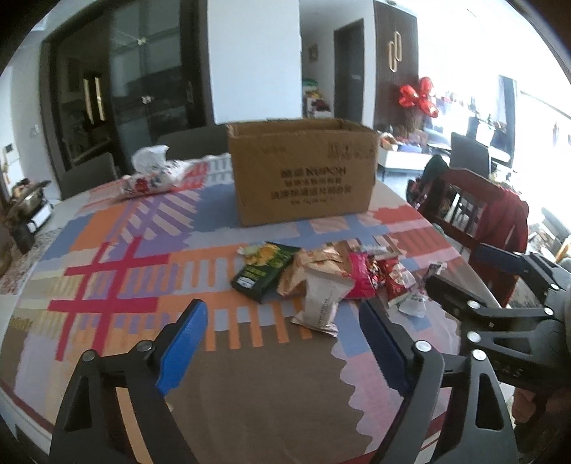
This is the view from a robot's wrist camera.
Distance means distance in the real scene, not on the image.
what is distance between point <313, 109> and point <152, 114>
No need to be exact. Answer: Straight line: 294 centimeters.
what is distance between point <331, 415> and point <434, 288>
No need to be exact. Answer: Straight line: 14 centimeters.
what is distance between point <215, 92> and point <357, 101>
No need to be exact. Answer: Straight line: 229 centimeters.
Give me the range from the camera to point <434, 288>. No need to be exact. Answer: It's roughly 12 centimeters from the lens.
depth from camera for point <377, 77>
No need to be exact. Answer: About 180 centimeters from the camera.
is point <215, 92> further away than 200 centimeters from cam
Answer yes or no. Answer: no
